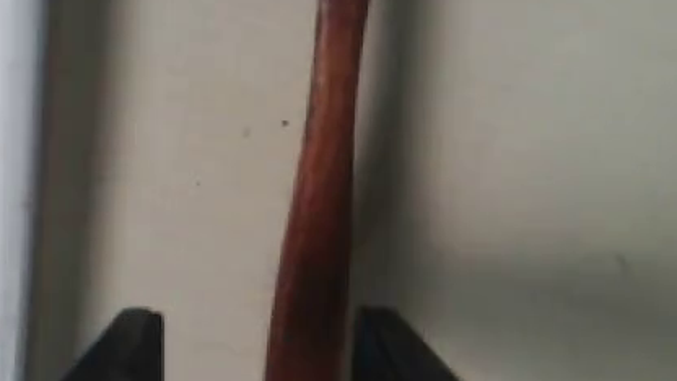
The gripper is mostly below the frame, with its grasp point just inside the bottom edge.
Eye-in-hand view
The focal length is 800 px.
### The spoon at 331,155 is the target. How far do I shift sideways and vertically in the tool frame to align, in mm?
right by 13, up by 23

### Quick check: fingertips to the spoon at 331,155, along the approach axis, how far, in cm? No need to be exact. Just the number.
3

